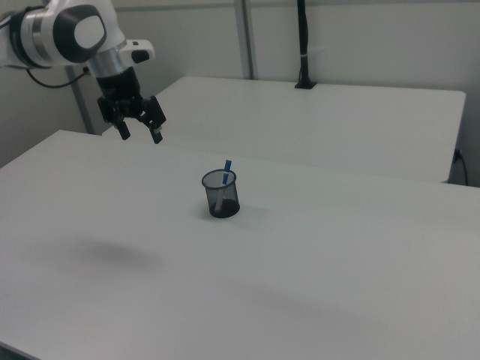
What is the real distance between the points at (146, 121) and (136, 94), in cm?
5.9
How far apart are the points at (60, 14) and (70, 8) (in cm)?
2.4
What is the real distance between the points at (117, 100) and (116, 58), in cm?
8.6
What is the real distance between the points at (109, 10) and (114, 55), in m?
0.078
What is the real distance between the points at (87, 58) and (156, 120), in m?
0.189
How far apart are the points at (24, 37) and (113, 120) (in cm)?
26.8
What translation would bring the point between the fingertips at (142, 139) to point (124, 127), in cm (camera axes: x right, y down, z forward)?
-4.2, -2.6, 1.0
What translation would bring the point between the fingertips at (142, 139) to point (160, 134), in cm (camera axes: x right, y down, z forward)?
4.6, -0.6, -3.5
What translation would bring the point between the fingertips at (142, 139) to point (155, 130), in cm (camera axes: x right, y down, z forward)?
3.7, -1.3, -5.0
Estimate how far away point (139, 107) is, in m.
0.923
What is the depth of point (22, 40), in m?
0.754
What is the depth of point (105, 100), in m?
0.967
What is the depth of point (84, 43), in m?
0.757
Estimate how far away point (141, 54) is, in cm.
87.0
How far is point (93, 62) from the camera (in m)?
0.850
